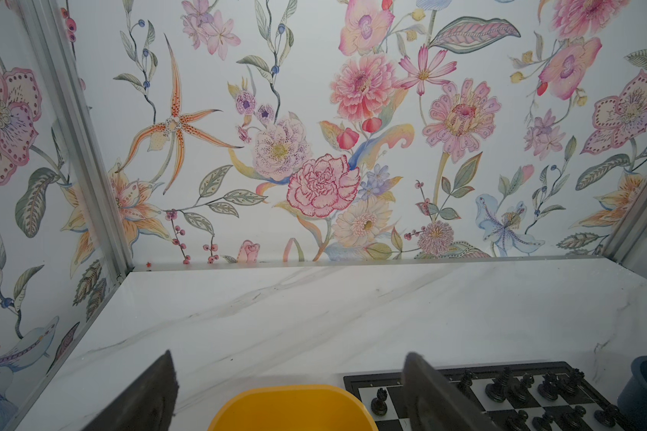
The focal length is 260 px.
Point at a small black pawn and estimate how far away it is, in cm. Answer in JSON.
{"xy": [379, 407], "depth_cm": 29.7}
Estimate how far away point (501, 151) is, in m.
0.554
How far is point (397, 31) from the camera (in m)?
0.448
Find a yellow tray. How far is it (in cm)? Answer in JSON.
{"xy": [297, 420], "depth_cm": 28.6}
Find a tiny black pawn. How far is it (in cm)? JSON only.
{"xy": [516, 420], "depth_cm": 28.8}
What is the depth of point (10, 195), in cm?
35.0
